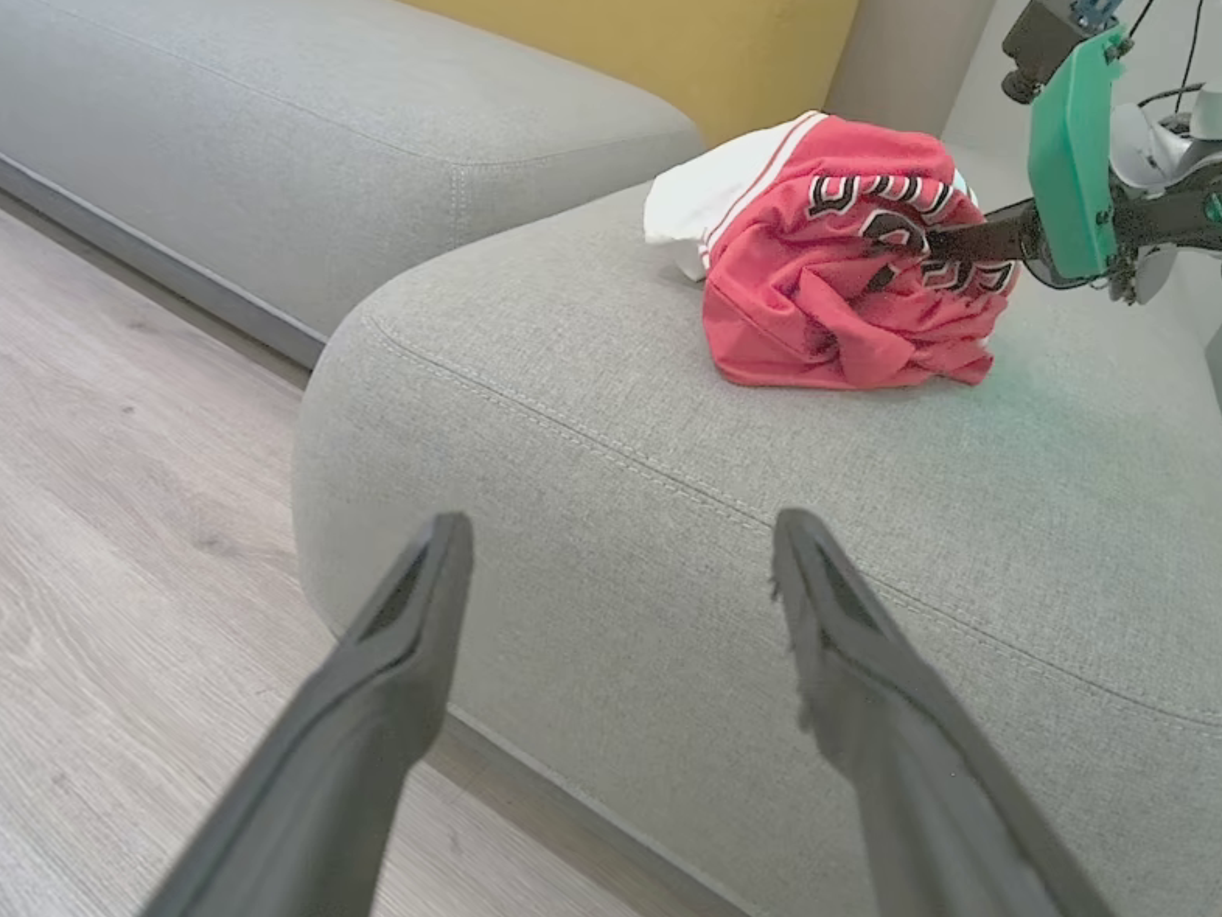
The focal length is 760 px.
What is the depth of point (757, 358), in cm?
40.0
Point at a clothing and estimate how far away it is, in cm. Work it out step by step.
Position in the image: (795, 215)
Opposite edges: (827, 115), (827, 387)
Size in the image = 387 - 115 = 272 px
Actual size ≈ 14.7 cm
Depth = focal length · actual size / size in the image = 760 · 14.7 / 272 = 41.1 cm
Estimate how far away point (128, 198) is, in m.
0.93
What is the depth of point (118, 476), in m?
0.75
